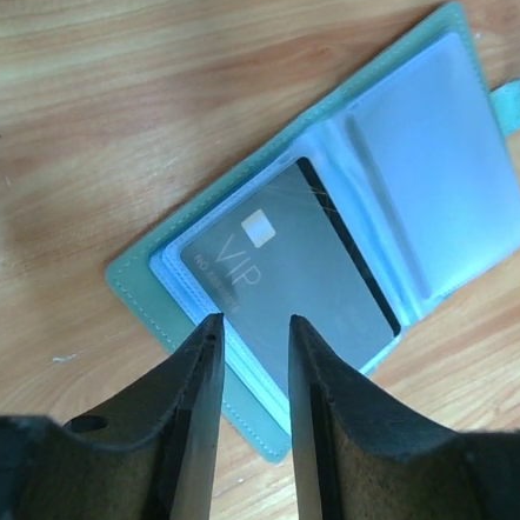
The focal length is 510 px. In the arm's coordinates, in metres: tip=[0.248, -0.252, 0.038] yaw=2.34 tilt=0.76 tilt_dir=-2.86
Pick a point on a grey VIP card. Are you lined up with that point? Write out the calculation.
Grey VIP card: pixel (277, 265)
Where the gripper would land if it went straight down: (225, 301)
Offset right in the picture: about 0.019 m
Offset up in the picture: about 0.011 m
Picture right, in the arm's axes = (cos(yaw), sin(yaw)) = (cos(2.34), sin(2.34)) = (-0.696, 0.718)
Picture up, in the arm's axes = (-sin(yaw), cos(yaw)) = (-0.718, -0.696)
Move = offset right * picture right + offset up * picture up = 0.019 * (-0.696, 0.718) + 0.011 * (-0.718, -0.696) = (-0.021, 0.006) m
New position = tip + move = (0.248, -0.252) + (-0.021, 0.006) = (0.227, -0.246) m
Length of the move = sqrt((-0.021)^2 + 0.006^2) = 0.022 m
Lined up (within 0.02 m)? 0.022 >= 0.02, so no
